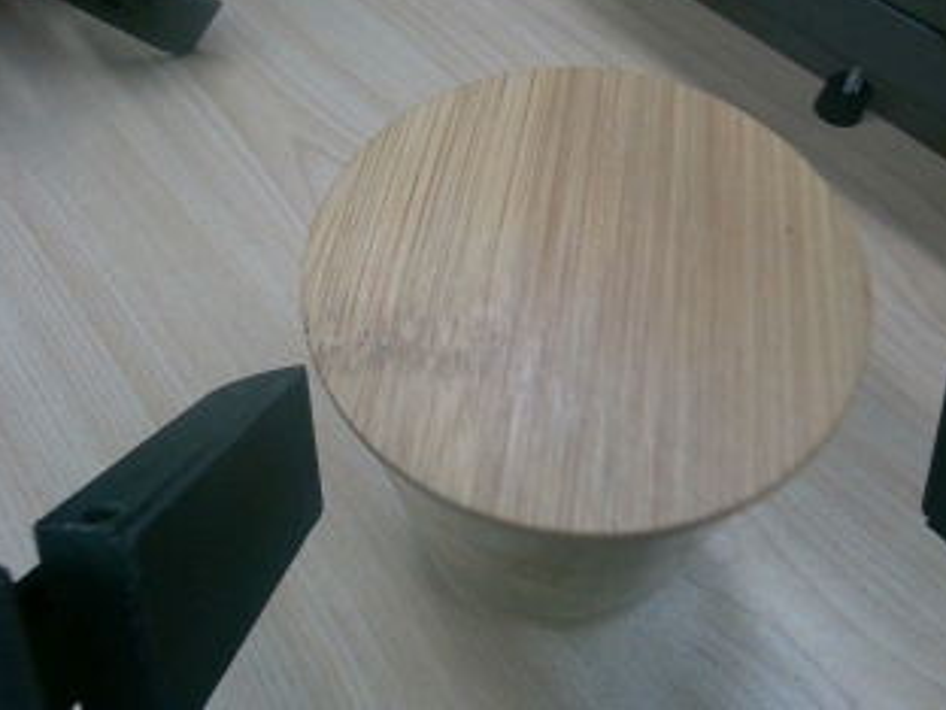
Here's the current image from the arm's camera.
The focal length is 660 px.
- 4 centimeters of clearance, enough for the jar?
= no
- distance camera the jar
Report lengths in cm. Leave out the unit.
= 7.3
